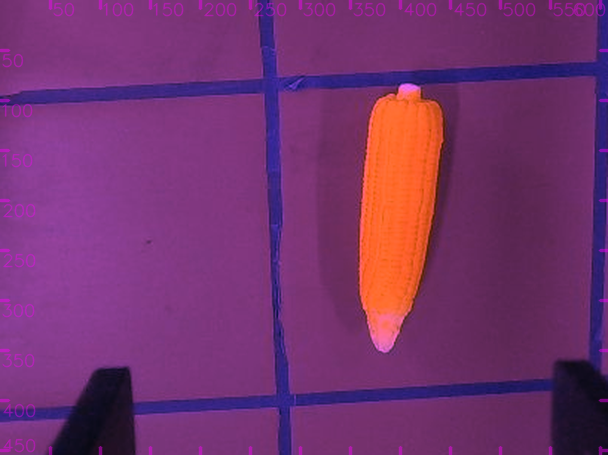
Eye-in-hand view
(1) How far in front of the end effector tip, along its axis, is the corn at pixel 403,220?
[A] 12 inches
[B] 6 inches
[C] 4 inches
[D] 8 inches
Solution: A
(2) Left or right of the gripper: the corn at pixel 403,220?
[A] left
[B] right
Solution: B
